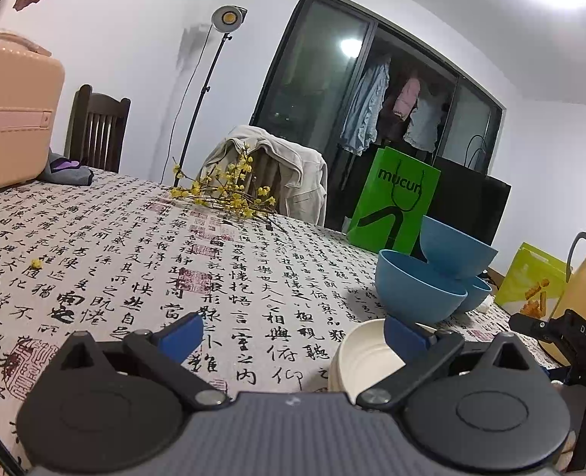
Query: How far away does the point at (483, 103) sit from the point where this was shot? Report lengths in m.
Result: Looks like 2.280 meters.
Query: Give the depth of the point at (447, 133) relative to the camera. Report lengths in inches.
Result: About 93.7 inches from the camera.
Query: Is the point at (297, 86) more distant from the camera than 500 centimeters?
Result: No.
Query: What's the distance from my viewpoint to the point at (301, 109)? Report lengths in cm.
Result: Estimated at 207.9 centimeters.
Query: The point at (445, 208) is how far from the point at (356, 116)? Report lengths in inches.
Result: Straight line: 88.1 inches.
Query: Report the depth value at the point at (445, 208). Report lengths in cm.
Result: About 75.4 centimeters.
